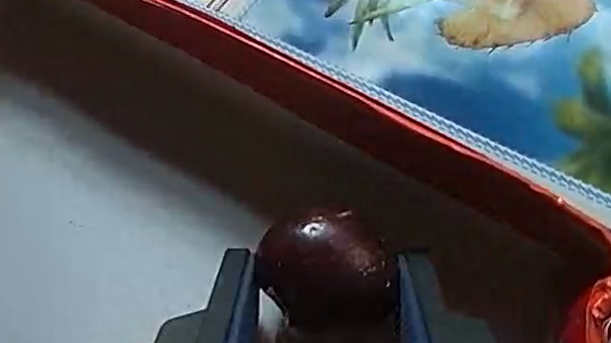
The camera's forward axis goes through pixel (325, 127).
Q: Tell me the x, y and z of the smooth dark plum as seen from the camera, in cm, with x right, y up, z forward.
A: 0.1, -2.8, 10.9
